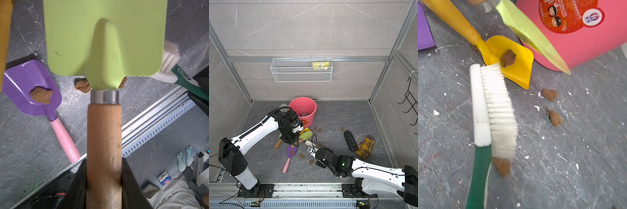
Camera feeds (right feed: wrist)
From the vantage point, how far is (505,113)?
120mm

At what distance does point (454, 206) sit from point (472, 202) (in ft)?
0.486

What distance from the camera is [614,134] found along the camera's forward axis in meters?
0.439

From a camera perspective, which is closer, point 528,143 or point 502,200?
point 502,200

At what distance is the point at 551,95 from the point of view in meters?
0.351

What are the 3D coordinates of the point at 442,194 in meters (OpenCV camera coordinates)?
(-0.090, 0.095, 0.197)

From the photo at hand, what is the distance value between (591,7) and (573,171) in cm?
22.4

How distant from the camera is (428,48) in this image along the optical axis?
239mm

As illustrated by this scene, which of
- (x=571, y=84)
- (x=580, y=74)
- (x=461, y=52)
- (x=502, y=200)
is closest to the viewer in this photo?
(x=502, y=200)

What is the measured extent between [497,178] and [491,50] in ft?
0.579

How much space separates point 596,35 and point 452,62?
0.199m

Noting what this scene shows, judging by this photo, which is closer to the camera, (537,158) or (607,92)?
(537,158)

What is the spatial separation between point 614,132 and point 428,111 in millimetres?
371

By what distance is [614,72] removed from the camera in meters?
0.516

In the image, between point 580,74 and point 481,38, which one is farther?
point 580,74

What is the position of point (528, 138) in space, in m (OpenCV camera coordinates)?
(0.005, 0.049, 0.299)

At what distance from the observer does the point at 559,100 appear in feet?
1.209

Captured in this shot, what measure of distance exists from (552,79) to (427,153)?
0.830 ft

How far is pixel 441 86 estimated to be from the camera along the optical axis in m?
0.235

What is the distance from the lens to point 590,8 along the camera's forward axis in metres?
0.265

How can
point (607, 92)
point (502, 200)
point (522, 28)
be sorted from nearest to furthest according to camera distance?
point (522, 28), point (502, 200), point (607, 92)

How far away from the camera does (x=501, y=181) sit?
0.817ft

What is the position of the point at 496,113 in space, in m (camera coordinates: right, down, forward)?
(-0.017, 0.005, 0.120)
